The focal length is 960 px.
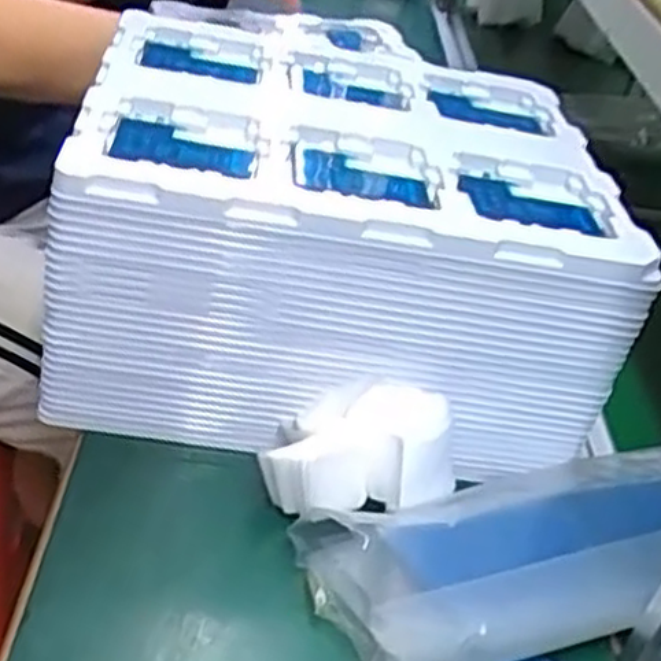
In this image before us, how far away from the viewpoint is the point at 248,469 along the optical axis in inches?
21.47

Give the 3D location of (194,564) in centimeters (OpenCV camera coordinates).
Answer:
(-7.0, 12.0, 48.5)

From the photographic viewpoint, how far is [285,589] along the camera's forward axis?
47.9 cm

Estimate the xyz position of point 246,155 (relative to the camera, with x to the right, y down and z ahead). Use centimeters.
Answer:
(-4.5, -9.4, 51.5)

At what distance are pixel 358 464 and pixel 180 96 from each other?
0.23 m

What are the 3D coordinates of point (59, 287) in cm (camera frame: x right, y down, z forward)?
(-14.1, -2.3, 49.3)

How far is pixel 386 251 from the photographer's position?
48.0cm

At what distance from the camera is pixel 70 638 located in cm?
43.4

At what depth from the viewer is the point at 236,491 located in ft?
1.74

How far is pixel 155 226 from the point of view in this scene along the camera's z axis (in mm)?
468

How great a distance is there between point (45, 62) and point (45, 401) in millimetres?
302

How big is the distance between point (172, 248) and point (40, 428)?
1.441 ft

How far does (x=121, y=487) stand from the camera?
1.683 ft

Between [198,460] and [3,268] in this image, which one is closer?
[198,460]

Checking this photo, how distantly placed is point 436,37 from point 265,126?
34.54 inches

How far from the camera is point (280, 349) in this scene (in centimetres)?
51.4

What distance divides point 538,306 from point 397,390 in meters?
0.09

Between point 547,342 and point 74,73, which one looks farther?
point 74,73

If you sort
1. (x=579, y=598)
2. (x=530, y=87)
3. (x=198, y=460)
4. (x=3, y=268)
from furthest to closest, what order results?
(x=3, y=268) → (x=530, y=87) → (x=198, y=460) → (x=579, y=598)

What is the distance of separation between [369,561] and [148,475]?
13.3 cm

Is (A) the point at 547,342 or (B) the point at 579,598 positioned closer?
(B) the point at 579,598

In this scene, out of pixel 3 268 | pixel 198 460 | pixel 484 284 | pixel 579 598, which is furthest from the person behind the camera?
pixel 3 268

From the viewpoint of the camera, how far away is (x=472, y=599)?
0.44 meters
